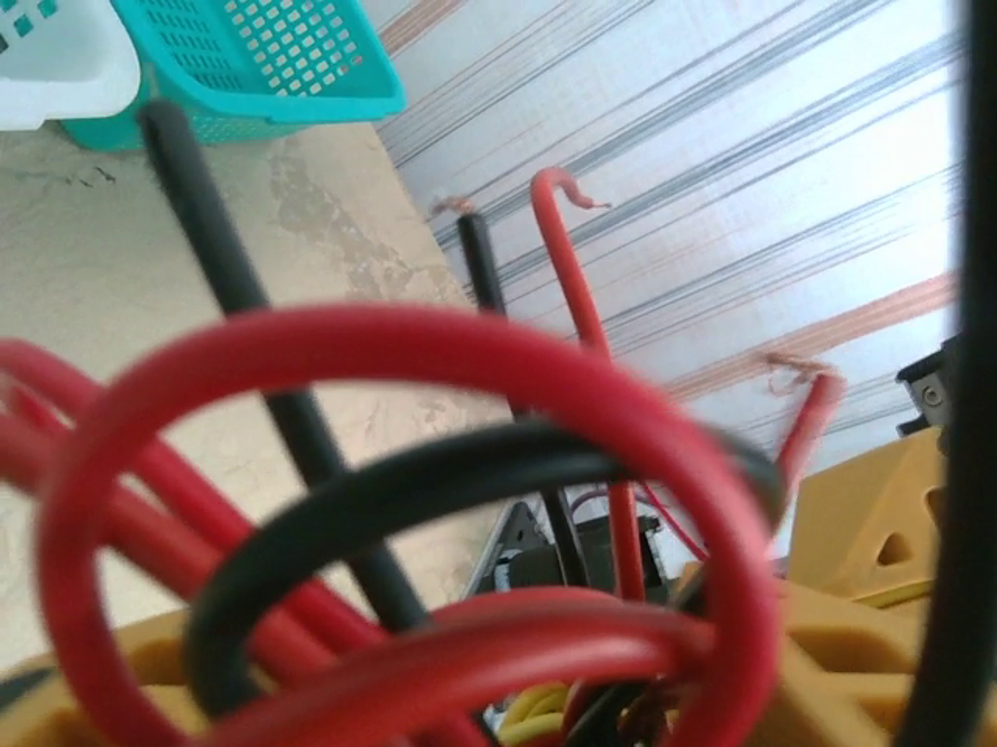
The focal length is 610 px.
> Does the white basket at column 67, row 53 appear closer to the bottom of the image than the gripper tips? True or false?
False
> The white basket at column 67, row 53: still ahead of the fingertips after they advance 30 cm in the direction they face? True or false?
False
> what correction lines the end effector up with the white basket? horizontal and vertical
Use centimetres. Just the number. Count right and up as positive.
-17.4, 8.0
